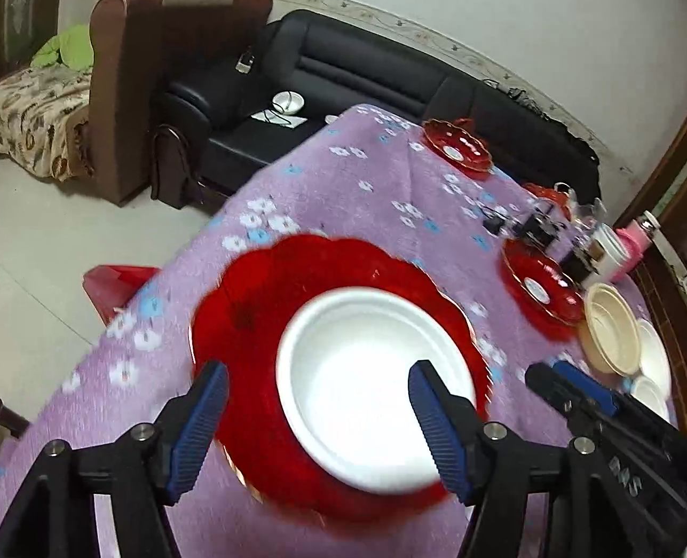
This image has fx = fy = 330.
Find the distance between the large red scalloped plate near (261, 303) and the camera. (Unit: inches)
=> approximately 8.8 inches
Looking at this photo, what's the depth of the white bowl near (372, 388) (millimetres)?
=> approximately 222 millimetres
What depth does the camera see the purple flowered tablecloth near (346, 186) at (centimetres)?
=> approximately 38.2 centimetres
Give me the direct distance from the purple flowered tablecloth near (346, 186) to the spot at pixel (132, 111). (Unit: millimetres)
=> approximately 1058 millimetres
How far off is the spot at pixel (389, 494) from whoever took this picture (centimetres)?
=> approximately 14.5 centimetres
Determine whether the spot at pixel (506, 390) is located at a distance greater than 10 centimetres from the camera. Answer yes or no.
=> yes
